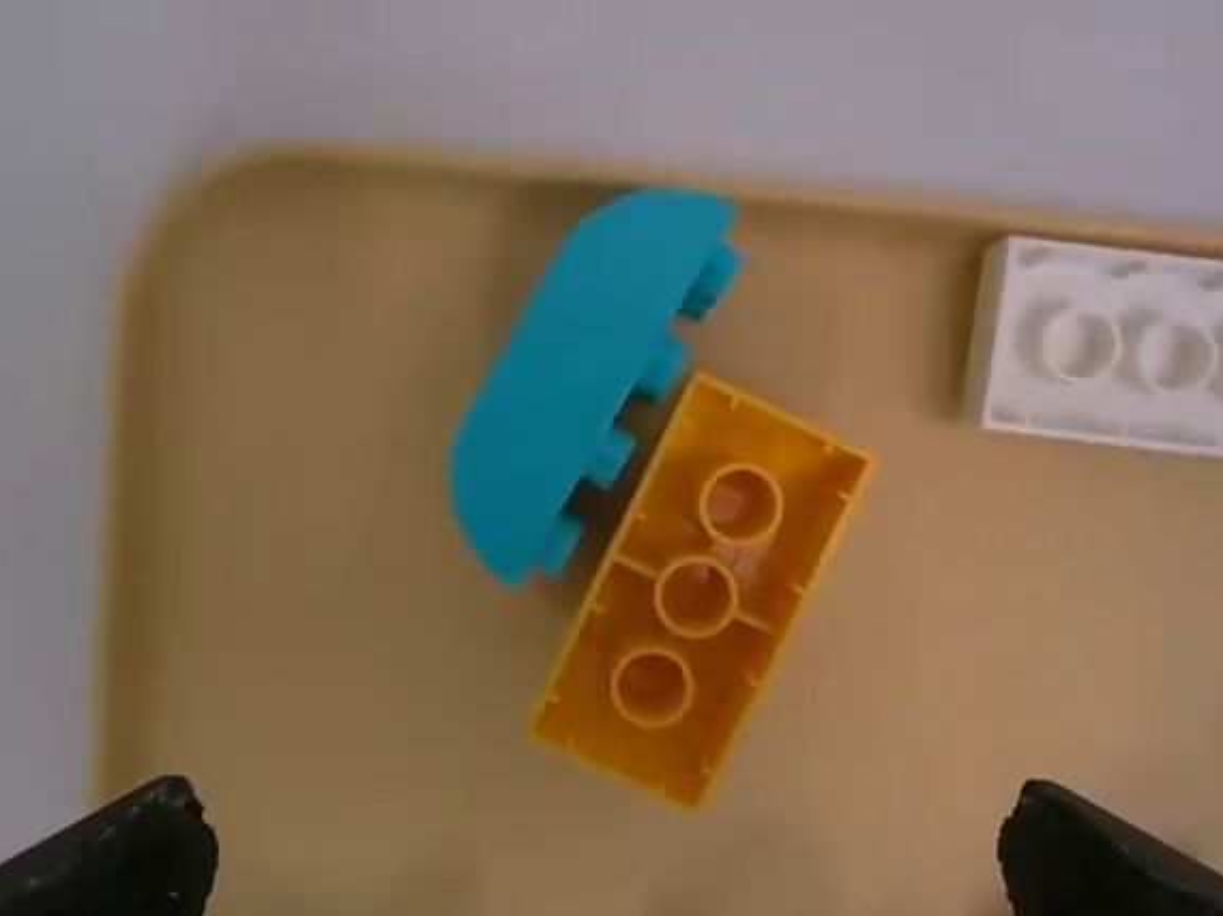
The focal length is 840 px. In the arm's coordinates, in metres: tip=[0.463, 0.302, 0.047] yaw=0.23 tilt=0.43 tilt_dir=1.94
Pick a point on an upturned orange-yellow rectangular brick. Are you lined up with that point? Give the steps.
Upturned orange-yellow rectangular brick: pixel (698, 599)
Where the gripper would land: (618, 724)
Error right in the picture ≈ 0.013 m
Error up in the picture ≈ 0.021 m
Picture right, in the arm's axes = (cos(yaw), sin(yaw)) = (cos(0.23), sin(0.23)) = (0.974, 0.228)
Picture up, in the arm's axes = (-sin(yaw), cos(yaw)) = (-0.228, 0.974)
Move = error right × picture right + error up × picture up = 0.013 × (0.974, 0.228) + 0.021 × (-0.228, 0.974) = (0.008, 0.023) m
New position = tip + move = (0.463, 0.302) + (0.008, 0.023) = (0.471, 0.325) m
Length of the move = √(0.008² + 0.023²) = 0.024 m
Lined up (within 0.02 m)? 0.024 ≥ 0.02, so no
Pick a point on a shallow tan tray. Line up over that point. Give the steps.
Shallow tan tray: pixel (325, 558)
Where the gripper would land: (618, 724)
Error right in the picture ≈ -0.055 m
Error up in the picture ≈ 0.026 m
Picture right, in the arm's axes = (cos(yaw), sin(yaw)) = (cos(0.23), sin(0.23)) = (0.974, 0.228)
Picture up, in the arm's axes = (-sin(yaw), cos(yaw)) = (-0.228, 0.974)
Move = error right × picture right + error up × picture up = -0.055 × (0.974, 0.228) + 0.026 × (-0.228, 0.974) = (-0.059, 0.013) m
New position = tip + move = (0.463, 0.302) + (-0.059, 0.013) = (0.404, 0.315) m
Length of the move = √((-0.059)² + 0.013²) = 0.060 m
Lined up before the move (within 0.02 m)? 0.060 ≥ 0.02, so no
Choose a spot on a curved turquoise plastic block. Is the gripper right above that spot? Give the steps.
Curved turquoise plastic block: pixel (569, 387)
Where the gripper would land: (618, 724)
Error right in the picture ≈ -0.006 m
Error up in the picture ≈ 0.054 m
Picture right, in the arm's axes = (cos(yaw), sin(yaw)) = (cos(0.23), sin(0.23)) = (0.974, 0.228)
Picture up, in the arm's axes = (-sin(yaw), cos(yaw)) = (-0.228, 0.974)
Move = error right × picture right + error up × picture up = -0.006 × (0.974, 0.228) + 0.054 × (-0.228, 0.974) = (-0.018, 0.051) m
New position = tip + move = (0.463, 0.302) + (-0.018, 0.051) = (0.445, 0.353) m
Length of the move = √((-0.018)² + 0.051²) = 0.054 m
Lined up (within 0.02 m)? 0.054 ≥ 0.02, so no
